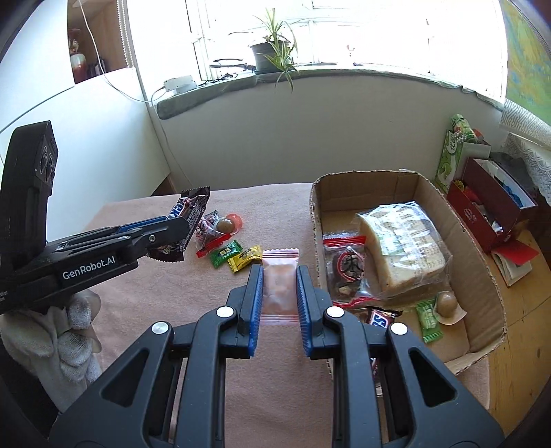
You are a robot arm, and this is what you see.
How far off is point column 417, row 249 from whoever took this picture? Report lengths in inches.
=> Its depth is about 7.1 in.
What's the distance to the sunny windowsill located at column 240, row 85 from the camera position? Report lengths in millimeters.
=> Around 596 mm.
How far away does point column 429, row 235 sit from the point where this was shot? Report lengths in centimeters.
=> About 18.5 cm.
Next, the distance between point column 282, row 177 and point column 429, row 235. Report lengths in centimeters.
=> It's about 66.8 cm.
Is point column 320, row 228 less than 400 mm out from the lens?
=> Yes
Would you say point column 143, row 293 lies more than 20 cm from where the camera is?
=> Yes
